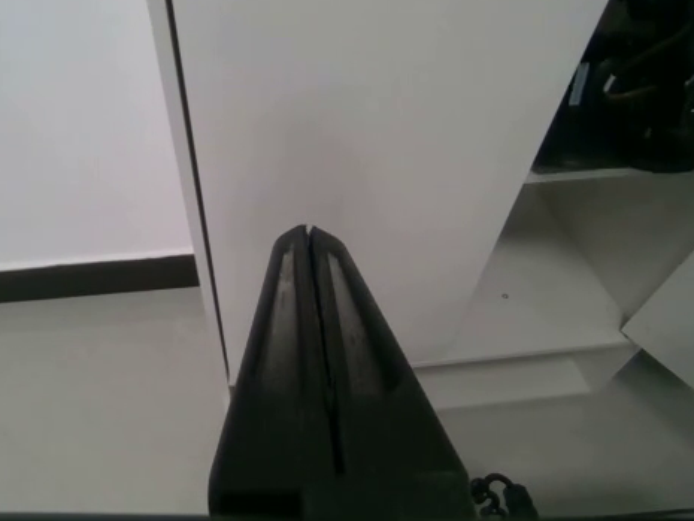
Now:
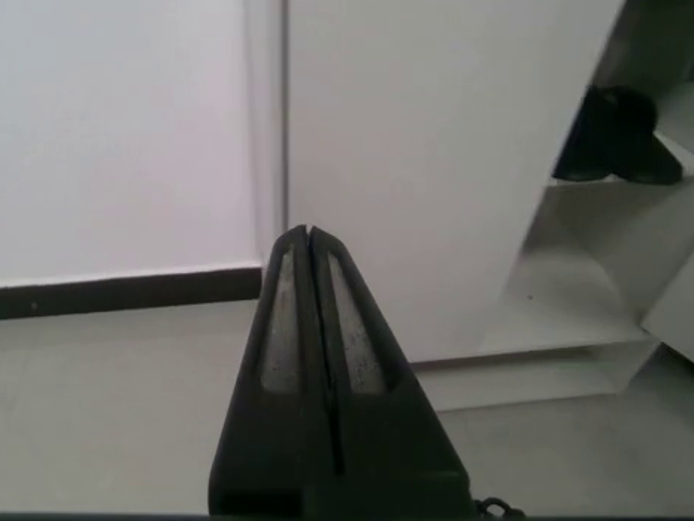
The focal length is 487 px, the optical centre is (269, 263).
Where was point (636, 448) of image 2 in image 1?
[612, 456]
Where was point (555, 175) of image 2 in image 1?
[537, 170]
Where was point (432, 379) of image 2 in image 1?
hidden
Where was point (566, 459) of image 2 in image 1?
[536, 467]
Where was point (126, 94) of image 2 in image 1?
[38, 63]
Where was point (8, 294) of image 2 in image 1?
out of view
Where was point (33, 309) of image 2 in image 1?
out of view
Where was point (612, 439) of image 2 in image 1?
[588, 446]
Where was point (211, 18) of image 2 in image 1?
out of view
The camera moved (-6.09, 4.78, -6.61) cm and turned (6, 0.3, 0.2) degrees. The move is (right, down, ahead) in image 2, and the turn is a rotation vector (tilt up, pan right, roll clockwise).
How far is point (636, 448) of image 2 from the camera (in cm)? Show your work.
Match in image 1: (612, 456)
Lens distortion: small
Without the rotation = (612, 456) rotated by (-6, -0.3, -0.2) degrees = (626, 516)
Disparity in y = 516 - 448 = 68 px
Pixels from centre = 516 - 263 = 253 px
Depth = (focal length * move down - pixels from centre * move ahead) / disparity = (487 * 4.78 - 253 * (-6.61)) / 68 = (2327.86 - (-1672.33)) / 68 = 4000.19 / 68 = 58.8 cm
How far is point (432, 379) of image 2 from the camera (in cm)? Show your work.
Match in image 1: hidden, so can't triangulate
Depth by eye ≈ 63.1 cm
